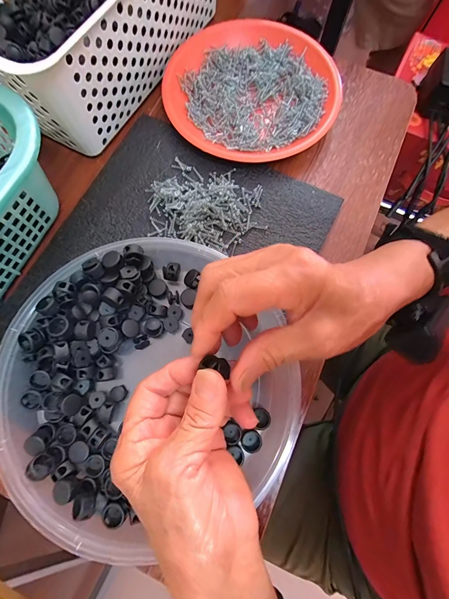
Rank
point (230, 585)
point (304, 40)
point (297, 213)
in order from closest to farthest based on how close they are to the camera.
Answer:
point (230, 585), point (297, 213), point (304, 40)

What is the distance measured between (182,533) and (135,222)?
262mm

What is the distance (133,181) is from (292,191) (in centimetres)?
17.3

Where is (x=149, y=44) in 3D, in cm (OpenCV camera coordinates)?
(-7.7, -26.1, 29.7)

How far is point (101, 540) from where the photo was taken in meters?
0.206

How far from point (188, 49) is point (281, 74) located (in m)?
0.114

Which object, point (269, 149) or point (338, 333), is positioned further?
point (269, 149)

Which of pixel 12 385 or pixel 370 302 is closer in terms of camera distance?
pixel 370 302

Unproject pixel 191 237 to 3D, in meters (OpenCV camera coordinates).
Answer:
(-0.033, -0.062, 0.291)

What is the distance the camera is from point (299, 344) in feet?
0.529

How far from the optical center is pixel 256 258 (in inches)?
6.64

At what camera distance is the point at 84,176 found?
0.320 metres

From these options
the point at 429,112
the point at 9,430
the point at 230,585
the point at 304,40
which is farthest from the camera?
the point at 429,112

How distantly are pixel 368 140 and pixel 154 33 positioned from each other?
0.260m

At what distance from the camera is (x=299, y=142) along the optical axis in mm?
314

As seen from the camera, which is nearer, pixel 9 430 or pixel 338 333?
pixel 338 333

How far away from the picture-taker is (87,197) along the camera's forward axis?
310 millimetres

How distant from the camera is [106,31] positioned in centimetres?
24.7

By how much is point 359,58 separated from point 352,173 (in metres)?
0.723

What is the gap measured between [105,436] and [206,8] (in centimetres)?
48.3

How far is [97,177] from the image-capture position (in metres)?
0.317

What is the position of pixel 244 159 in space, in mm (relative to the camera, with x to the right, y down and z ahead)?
(21, -146, 303)

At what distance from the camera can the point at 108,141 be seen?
12.77 inches
